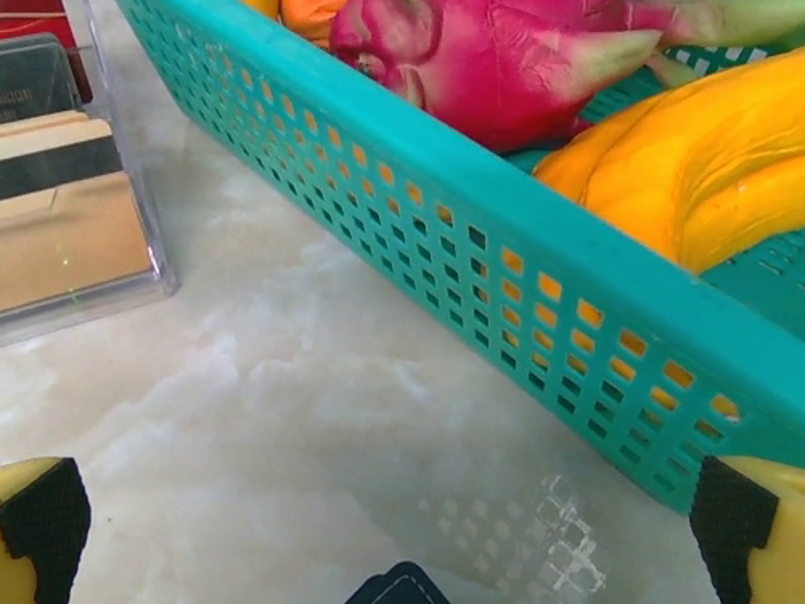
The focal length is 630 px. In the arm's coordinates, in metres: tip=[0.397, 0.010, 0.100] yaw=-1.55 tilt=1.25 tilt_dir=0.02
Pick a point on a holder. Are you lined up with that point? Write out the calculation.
Holder: pixel (394, 601)
Spot straight below the gripper: below the image
Offset right in the image ~ 0.000 m
Offset up in the image ~ 0.007 m
Image right, in the arm's axes = (cos(yaw), sin(yaw)) = (cos(-1.55), sin(-1.55)) = (0.021, -1.000)
Image up, in the arm's axes = (-sin(yaw), cos(yaw)) = (1.000, 0.021)
Move = offset right * image right + offset up * image up = 0.000 * (0.021, -1.000) + 0.007 * (1.000, 0.021) = (0.007, 0.000) m
Goal = tip + move = (0.397, 0.010) + (0.007, 0.000) = (0.404, 0.010) m
Length of the move = sqrt(0.007**2 + 0.000**2) = 0.007 m
Lined up (within 0.02 m)? 0.007 < 0.02, so yes
